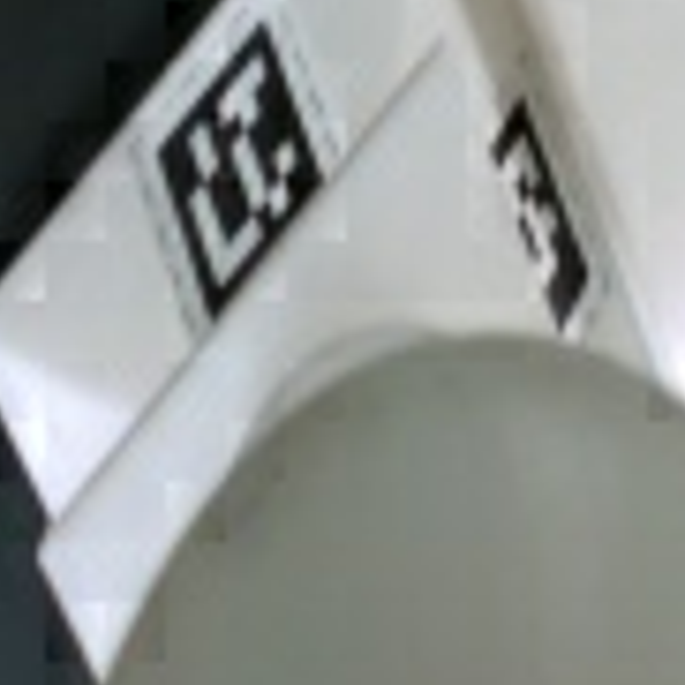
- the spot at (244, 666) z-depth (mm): 71
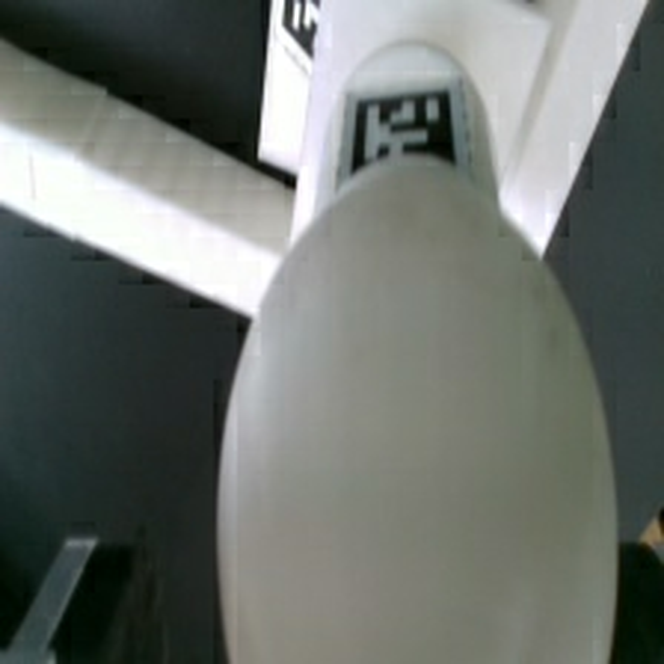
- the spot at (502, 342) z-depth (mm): 70
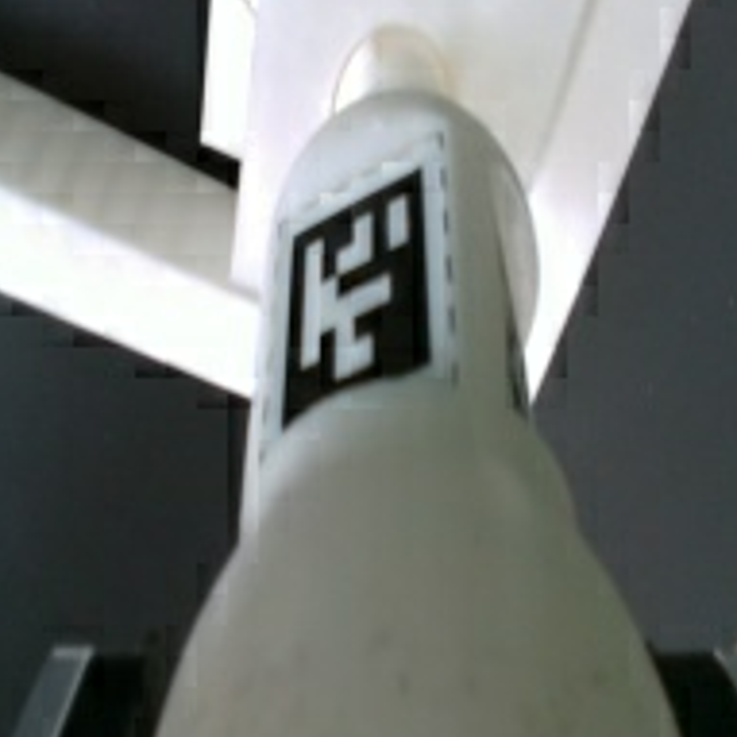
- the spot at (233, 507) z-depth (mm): 244
